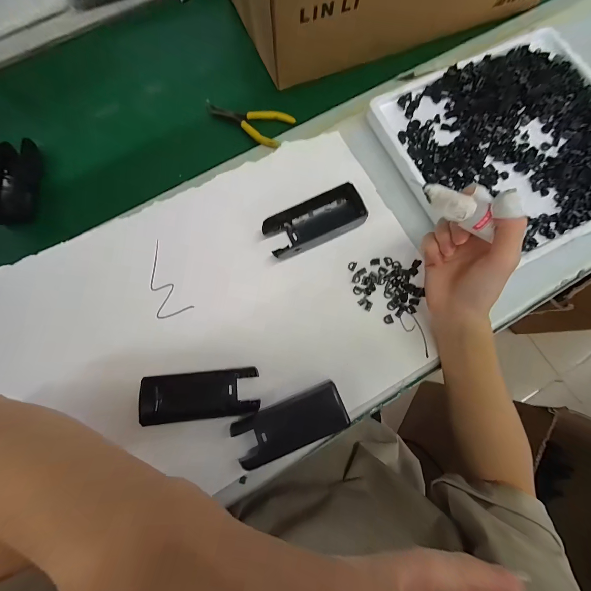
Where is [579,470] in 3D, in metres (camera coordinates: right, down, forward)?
(0.735, 0.454, 0.684)

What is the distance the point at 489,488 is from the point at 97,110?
25.10 inches

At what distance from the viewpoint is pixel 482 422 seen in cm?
27.2

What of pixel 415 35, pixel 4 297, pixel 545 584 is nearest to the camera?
pixel 545 584

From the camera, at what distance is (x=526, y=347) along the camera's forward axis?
1.00 meters

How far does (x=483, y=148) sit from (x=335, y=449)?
1.428 ft

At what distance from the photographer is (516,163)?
0.31 m

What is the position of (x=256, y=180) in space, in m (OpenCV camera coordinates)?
(-0.047, -0.140, 0.321)

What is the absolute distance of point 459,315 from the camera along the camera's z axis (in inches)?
9.30

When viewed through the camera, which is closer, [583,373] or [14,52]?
[14,52]

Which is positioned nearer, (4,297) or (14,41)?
(4,297)

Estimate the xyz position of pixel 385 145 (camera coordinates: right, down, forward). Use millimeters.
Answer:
(109, -181, 320)

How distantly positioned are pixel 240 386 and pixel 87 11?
57.7cm

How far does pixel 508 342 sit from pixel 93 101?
4.490 feet

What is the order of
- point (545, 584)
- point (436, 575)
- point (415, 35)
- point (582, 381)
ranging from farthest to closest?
point (582, 381) > point (415, 35) > point (545, 584) > point (436, 575)

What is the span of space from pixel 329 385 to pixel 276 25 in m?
0.39

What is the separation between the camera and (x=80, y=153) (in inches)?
14.04

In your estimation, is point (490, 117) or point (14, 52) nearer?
point (490, 117)

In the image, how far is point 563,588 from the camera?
0.614 feet

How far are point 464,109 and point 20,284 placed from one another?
0.56 m

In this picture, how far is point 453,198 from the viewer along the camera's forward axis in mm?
205

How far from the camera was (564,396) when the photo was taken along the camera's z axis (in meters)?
0.91

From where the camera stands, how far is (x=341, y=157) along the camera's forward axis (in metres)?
0.33
